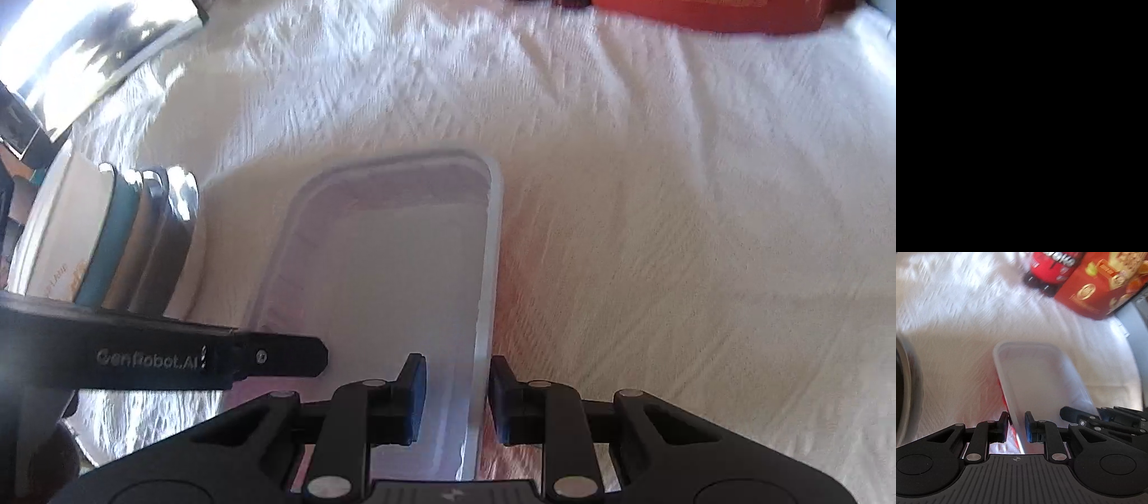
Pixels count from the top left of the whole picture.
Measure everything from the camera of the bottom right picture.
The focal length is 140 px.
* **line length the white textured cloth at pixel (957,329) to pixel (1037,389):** 148 mm
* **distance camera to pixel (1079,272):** 242 mm
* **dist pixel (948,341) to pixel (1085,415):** 204 mm
